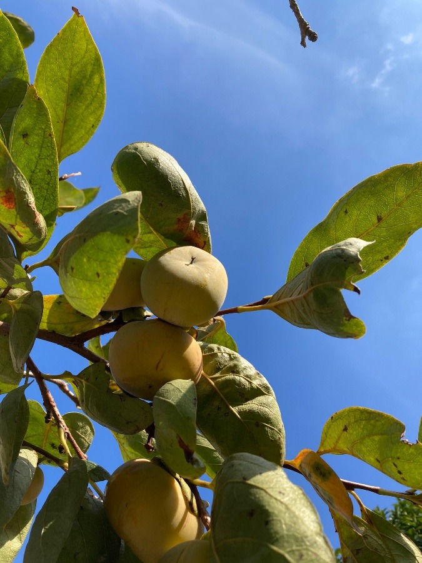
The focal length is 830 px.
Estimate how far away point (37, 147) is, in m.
0.587
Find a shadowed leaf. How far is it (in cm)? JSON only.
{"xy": [162, 199], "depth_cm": 60.0}
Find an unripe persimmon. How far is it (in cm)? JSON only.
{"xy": [152, 357], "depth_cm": 53.8}
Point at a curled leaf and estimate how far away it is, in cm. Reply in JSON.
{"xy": [324, 292], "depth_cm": 54.3}
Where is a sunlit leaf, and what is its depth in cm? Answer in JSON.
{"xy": [37, 156], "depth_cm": 59.0}
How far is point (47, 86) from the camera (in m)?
0.639
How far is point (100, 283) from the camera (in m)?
0.484
